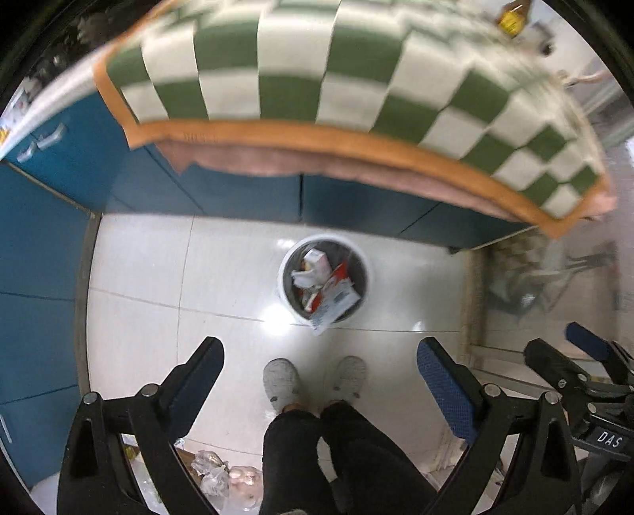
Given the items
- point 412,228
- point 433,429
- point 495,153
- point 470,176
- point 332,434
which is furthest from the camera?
point 433,429

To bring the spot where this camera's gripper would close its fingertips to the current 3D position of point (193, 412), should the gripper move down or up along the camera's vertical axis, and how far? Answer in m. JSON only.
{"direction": "down", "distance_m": 0.026}

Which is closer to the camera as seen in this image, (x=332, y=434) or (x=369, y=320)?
(x=332, y=434)

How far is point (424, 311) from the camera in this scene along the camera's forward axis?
92.5cm

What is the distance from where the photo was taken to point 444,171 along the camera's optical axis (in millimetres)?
316

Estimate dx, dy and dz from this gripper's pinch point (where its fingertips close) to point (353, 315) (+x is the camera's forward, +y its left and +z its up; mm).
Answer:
(523, -97, -92)

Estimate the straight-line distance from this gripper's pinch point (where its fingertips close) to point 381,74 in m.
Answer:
0.262

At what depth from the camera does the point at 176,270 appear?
0.858 m

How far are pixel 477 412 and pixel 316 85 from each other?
0.307 m

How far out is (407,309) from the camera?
91.9 centimetres

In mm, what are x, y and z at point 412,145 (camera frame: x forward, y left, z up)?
(289, -132, 174)

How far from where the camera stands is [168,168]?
424 millimetres

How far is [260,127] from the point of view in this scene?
0.922 feet

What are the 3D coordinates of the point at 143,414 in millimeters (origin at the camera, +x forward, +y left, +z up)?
(56, 60, -50)

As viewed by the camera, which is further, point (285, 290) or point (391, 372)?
point (391, 372)

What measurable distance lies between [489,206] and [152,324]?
114.8 cm

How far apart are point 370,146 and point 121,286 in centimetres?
110.9

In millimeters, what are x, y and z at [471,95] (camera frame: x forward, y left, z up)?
(185, -179, 203)

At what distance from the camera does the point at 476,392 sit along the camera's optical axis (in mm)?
69

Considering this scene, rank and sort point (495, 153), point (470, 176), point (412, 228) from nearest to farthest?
point (495, 153)
point (470, 176)
point (412, 228)

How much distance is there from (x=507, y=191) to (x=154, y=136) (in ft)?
1.983

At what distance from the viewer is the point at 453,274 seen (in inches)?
38.07

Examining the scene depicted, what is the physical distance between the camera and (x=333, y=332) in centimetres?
87.7

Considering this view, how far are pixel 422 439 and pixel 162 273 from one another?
4.425 feet

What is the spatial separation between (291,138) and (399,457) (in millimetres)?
620

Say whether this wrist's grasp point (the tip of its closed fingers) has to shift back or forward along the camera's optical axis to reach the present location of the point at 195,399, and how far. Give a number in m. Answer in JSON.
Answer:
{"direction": "back", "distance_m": 0.046}

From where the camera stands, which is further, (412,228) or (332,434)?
(412,228)
